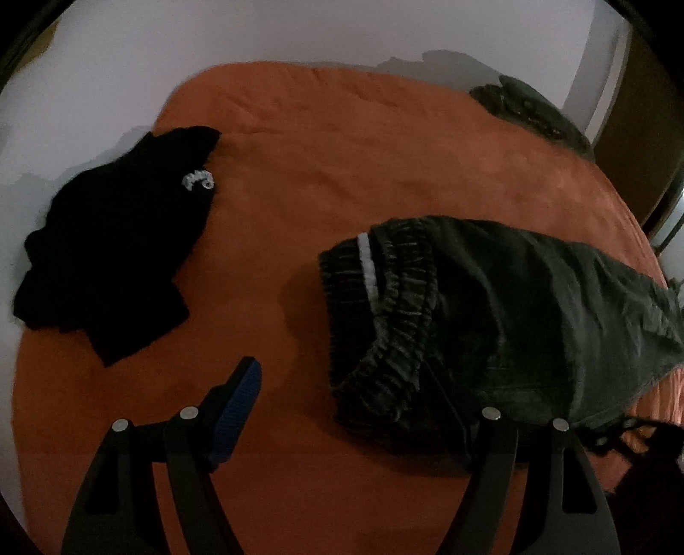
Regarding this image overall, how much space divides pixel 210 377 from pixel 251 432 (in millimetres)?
59

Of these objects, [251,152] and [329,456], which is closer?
[329,456]

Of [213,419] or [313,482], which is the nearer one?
[213,419]

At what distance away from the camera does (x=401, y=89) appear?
0.60 m

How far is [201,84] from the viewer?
444 mm

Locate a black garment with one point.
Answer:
(111, 243)

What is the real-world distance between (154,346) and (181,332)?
35 mm

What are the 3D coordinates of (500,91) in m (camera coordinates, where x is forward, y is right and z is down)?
(0.633, 0.592, -0.726)

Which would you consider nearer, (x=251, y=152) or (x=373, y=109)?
(x=251, y=152)

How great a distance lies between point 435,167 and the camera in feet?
1.25

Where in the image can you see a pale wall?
(299, 30)

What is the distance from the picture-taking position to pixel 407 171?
36.6 cm

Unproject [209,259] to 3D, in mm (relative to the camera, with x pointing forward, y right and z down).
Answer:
(253, -138, -29)

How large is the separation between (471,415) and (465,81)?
1224 mm

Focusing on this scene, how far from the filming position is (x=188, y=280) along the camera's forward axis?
23.9 centimetres

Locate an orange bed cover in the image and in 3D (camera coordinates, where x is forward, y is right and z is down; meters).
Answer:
(342, 170), at (0.352, 0.002, -0.167)

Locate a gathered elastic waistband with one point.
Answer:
[384,324]

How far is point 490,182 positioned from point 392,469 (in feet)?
1.48

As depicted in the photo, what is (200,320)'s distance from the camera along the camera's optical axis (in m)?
0.22

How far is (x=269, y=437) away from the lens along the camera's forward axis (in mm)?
176

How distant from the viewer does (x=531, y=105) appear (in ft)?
1.88

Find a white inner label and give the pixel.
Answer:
(367,260)
